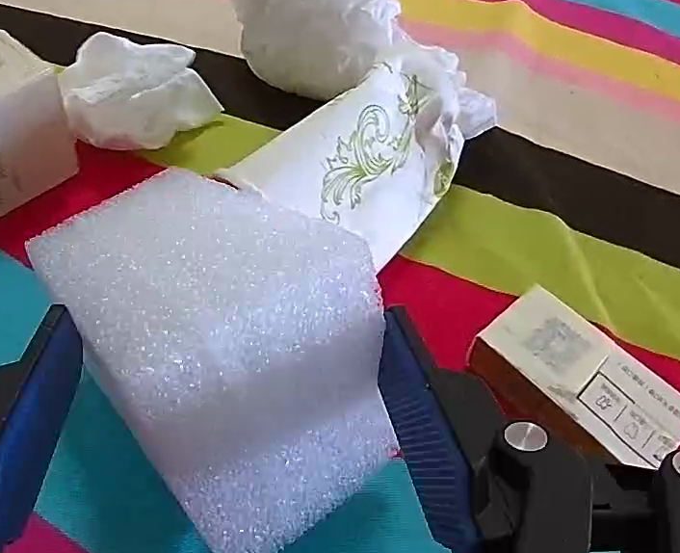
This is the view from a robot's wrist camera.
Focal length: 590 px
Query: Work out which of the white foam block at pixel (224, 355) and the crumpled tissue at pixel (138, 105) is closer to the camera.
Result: The white foam block.
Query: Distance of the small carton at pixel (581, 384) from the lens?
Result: Looks like 0.156 m.
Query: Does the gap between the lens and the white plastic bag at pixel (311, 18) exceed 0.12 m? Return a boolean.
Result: true
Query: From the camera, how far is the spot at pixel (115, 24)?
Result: Its depth is about 0.302 m.
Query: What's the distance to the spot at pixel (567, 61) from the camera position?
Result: Approximately 0.294 m.
